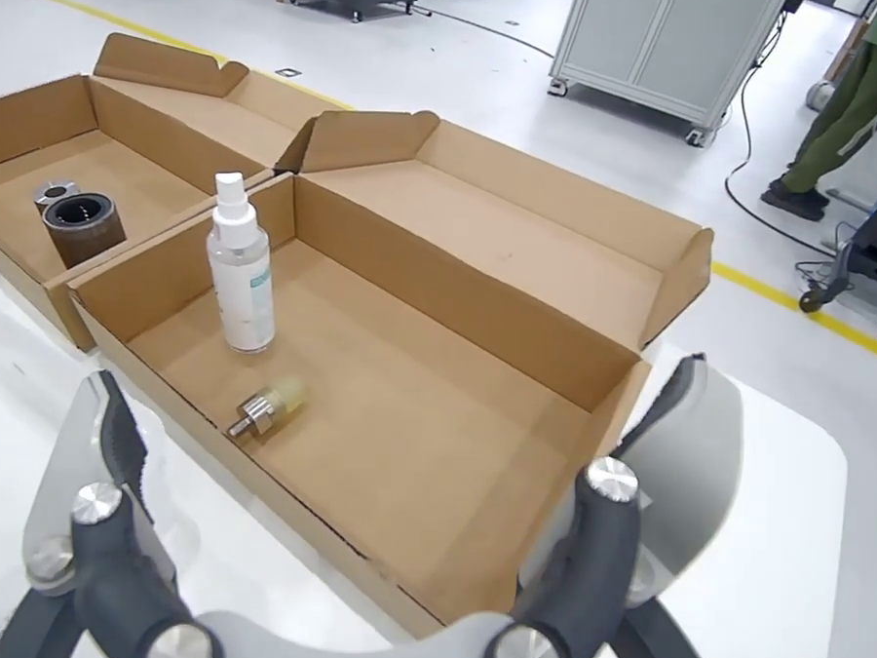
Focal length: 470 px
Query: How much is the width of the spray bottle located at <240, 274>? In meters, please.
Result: 0.038m
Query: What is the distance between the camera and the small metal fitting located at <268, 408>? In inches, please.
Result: 12.2in
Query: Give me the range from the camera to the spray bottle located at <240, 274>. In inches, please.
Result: 11.9in
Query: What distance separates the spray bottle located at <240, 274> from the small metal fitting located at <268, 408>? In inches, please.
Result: 3.5in
